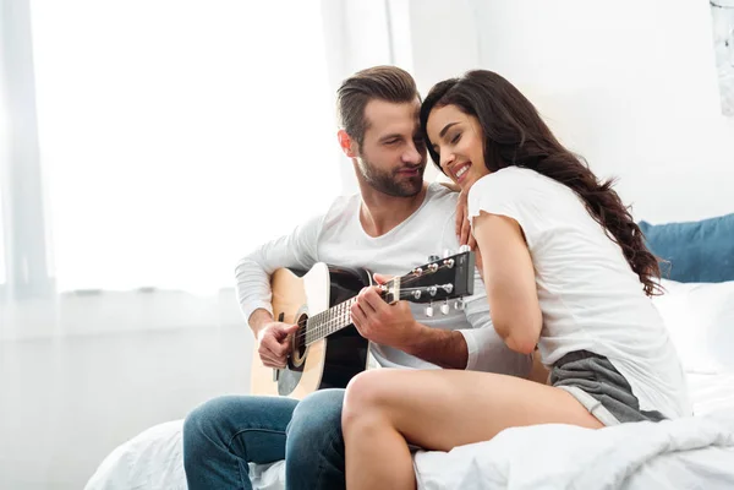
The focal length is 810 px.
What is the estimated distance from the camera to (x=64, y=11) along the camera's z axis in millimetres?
2543

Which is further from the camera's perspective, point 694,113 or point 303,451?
point 694,113

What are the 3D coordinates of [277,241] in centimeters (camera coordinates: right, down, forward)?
(-23, -1, 207)

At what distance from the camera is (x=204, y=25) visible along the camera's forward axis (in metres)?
2.79

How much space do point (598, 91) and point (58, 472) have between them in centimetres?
204

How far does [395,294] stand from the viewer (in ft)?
4.40

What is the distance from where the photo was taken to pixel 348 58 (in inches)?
123

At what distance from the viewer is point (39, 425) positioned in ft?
7.79

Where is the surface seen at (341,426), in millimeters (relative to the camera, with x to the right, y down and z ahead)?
(-36, 258, 1151)

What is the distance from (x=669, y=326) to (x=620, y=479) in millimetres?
1111

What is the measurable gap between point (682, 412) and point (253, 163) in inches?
76.0

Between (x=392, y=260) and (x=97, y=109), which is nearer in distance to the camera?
(x=392, y=260)

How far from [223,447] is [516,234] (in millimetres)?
662

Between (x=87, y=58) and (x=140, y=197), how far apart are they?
47 cm

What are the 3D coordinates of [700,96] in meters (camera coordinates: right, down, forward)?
(0.96, -0.43, 2.34)

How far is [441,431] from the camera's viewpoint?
3.58 feet

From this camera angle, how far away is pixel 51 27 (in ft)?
8.27

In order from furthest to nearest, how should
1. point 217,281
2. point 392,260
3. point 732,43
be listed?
point 217,281 > point 732,43 > point 392,260

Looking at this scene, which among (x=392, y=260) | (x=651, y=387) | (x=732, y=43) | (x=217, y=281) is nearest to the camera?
(x=651, y=387)

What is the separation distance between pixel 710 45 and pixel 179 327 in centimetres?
182

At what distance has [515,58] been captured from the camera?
297 centimetres

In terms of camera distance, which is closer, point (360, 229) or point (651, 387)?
point (651, 387)

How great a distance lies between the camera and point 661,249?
2.17 m
